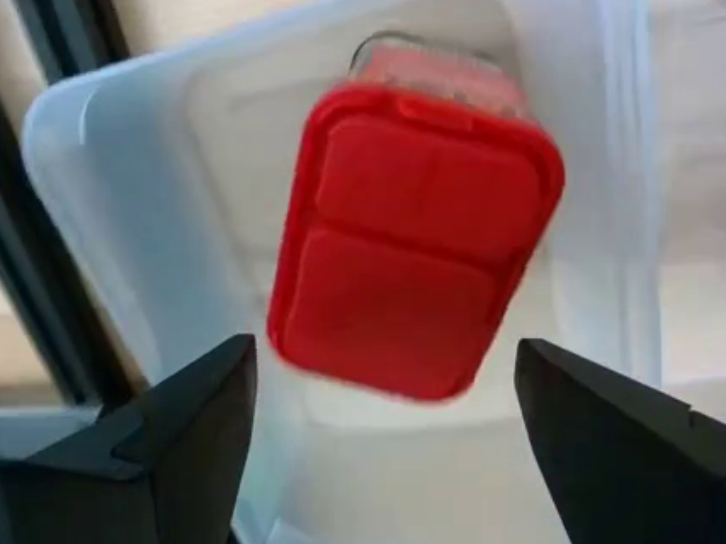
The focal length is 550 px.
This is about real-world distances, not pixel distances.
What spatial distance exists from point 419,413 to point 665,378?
9.5 cm

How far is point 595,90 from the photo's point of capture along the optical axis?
0.166m

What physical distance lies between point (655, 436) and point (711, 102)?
0.443 ft

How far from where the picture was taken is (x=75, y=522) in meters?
0.044

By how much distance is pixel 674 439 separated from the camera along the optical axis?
0.067 meters

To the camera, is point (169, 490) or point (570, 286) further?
point (570, 286)

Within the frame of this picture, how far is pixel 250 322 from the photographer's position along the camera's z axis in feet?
0.722

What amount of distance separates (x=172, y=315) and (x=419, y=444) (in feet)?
0.403

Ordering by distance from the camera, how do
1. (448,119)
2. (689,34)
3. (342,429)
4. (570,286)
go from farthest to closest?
(342,429) → (570,286) → (689,34) → (448,119)

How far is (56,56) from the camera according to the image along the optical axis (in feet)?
0.513

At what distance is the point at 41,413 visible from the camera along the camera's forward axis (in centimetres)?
23.2

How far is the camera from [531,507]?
262 mm

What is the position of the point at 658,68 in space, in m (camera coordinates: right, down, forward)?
(0.084, -0.058, 0.161)

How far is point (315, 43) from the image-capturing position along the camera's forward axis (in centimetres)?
16.5

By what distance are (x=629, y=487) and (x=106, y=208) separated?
174 mm

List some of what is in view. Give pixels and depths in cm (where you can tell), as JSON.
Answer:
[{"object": "red lid", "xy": [410, 242], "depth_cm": 10.5}, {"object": "clear tray", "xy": [148, 160]}]

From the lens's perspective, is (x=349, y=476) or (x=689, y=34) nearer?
(x=689, y=34)

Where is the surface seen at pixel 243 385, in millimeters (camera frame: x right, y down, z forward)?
(-20, 19, 92)
